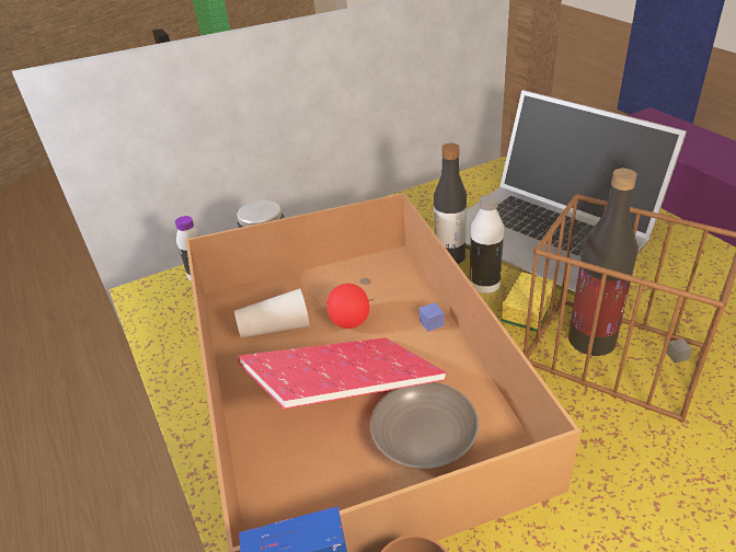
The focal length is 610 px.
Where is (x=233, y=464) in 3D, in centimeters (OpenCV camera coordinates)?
(-17.9, 25.4, 83.9)

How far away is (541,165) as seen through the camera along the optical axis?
128.3 cm

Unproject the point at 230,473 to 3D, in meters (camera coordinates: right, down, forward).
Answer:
(-0.171, 0.247, 0.782)

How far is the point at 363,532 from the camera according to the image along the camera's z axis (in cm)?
66.9

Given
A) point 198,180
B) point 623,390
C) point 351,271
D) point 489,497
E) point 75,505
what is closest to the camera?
point 489,497

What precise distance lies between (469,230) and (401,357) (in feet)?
1.37

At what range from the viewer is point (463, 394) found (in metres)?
0.86

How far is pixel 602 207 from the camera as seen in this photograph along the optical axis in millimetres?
1210

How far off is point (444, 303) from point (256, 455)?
1.334ft

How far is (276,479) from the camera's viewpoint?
815mm

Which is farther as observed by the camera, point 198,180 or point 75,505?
point 75,505

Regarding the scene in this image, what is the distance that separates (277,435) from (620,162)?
2.677 ft

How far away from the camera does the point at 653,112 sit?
2.26 metres

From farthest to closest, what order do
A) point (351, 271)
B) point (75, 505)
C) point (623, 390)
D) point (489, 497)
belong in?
1. point (75, 505)
2. point (351, 271)
3. point (623, 390)
4. point (489, 497)

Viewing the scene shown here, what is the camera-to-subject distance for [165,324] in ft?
3.57

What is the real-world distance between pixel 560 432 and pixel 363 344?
0.34 meters

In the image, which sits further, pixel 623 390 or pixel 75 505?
pixel 75 505

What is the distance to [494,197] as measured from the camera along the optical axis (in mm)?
1008

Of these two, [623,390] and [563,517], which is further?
[623,390]

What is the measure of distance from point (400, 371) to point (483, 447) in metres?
0.15

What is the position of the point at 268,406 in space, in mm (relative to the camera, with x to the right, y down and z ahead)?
(-145, 193, 916)

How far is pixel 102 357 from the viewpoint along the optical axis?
2.38 m

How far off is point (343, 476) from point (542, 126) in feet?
2.73
